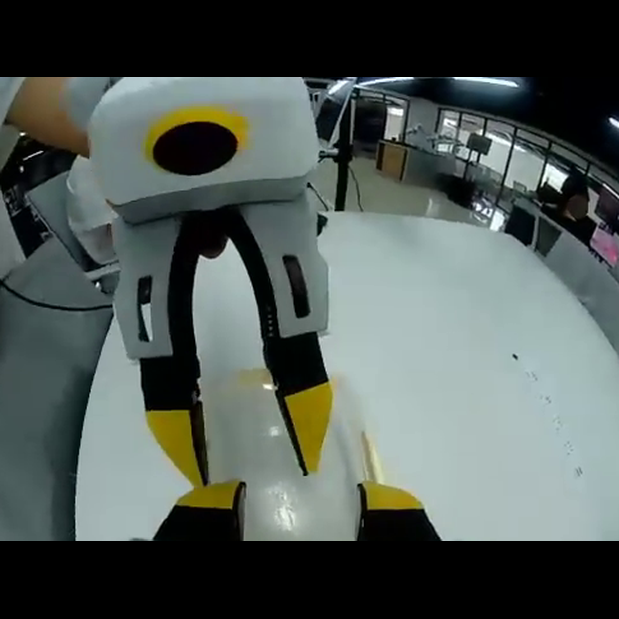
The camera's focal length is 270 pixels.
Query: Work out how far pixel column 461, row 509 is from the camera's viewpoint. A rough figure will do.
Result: 169 millimetres
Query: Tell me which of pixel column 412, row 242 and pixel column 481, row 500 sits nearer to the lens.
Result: pixel column 481, row 500
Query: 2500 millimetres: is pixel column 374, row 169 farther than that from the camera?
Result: yes
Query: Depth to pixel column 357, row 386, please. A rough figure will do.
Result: 273 millimetres
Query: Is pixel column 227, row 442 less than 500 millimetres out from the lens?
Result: yes
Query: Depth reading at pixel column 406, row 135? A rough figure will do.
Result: 4066 millimetres
